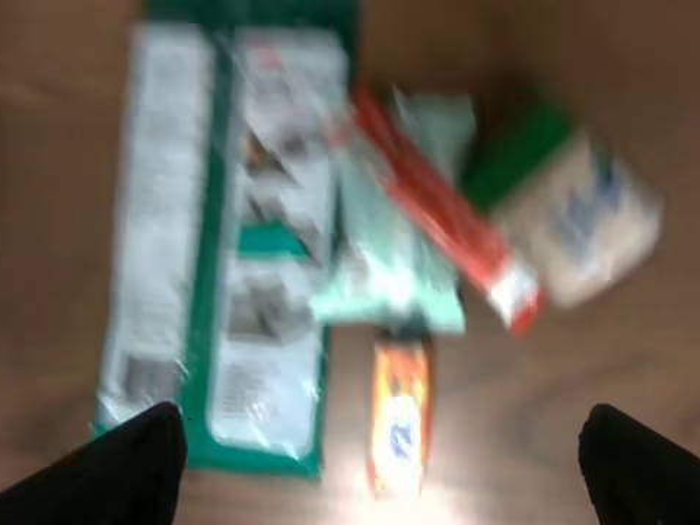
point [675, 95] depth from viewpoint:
26.7 cm
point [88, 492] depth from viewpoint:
7.4 cm
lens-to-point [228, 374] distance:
28.2 cm
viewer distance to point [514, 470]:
27.5 cm
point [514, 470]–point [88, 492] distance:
25.9 cm
